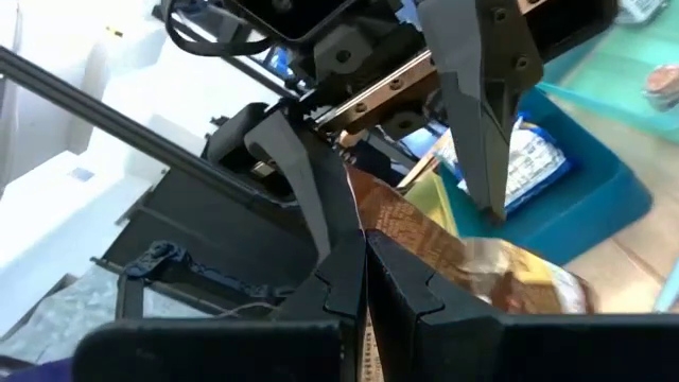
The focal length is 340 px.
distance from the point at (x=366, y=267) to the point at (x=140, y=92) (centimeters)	456.5
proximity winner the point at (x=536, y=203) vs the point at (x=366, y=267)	point at (x=366, y=267)
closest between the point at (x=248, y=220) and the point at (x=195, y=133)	point at (x=248, y=220)
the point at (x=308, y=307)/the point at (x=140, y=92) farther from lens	point at (x=140, y=92)
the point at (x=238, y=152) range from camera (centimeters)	18.3
